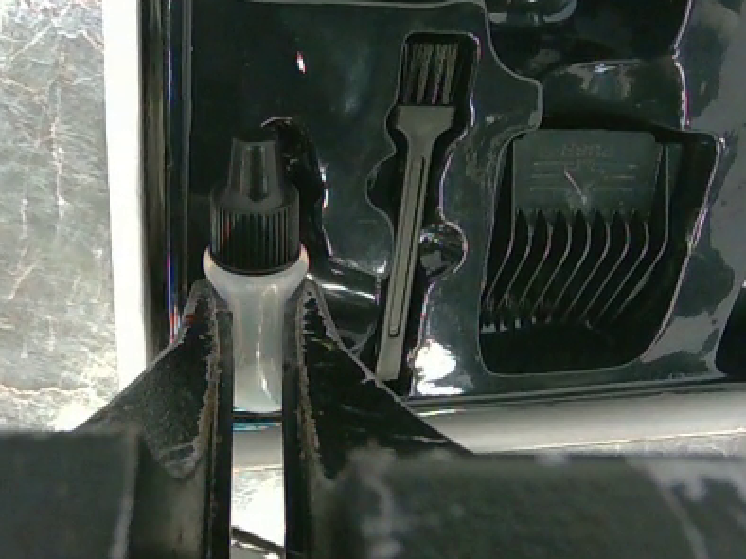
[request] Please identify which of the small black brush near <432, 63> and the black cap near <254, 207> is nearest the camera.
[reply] The nearer one is the black cap.
